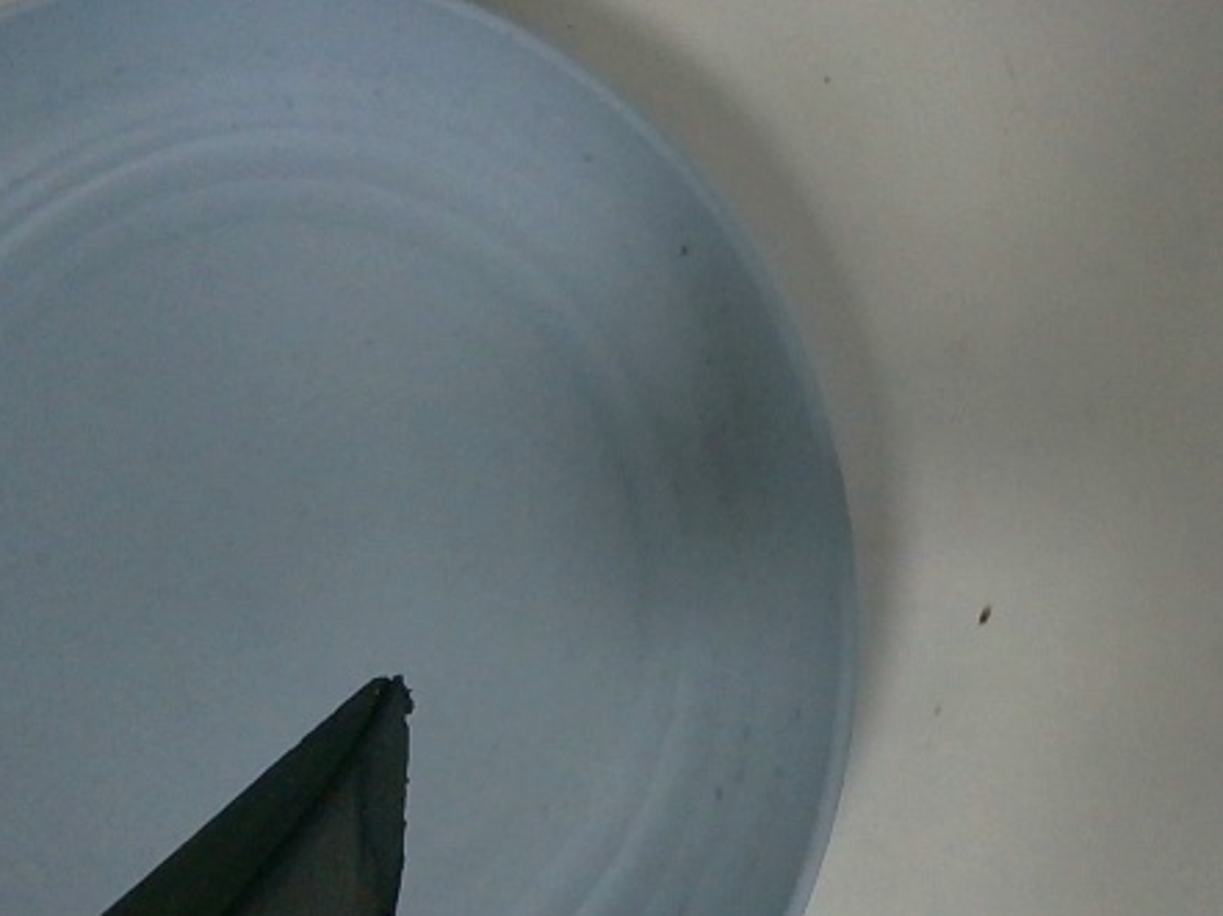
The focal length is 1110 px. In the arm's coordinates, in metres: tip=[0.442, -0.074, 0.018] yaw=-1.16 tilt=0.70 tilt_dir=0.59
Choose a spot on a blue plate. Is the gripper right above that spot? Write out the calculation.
Blue plate: pixel (280, 535)
Going straight down, the gripper lands at: (838, 657)
Offset right in the picture ~ -0.103 m
Offset up in the picture ~ 0.019 m
Picture right, in the arm's axes = (cos(yaw), sin(yaw)) = (cos(-1.16), sin(-1.16)) = (0.399, -0.917)
Picture up, in the arm's axes = (-sin(yaw), cos(yaw)) = (0.917, 0.399)
Move = offset right * picture right + offset up * picture up = -0.103 * (0.399, -0.917) + 0.019 * (0.917, 0.399) = (-0.024, 0.102) m
New position = tip + move = (0.442, -0.074) + (-0.024, 0.102) = (0.418, 0.028) m
Distance to move = sqrt((-0.024)**2 + 0.102**2) = 0.105 m
Lined up (within 0.02 m)? 0.105 >= 0.02, so no
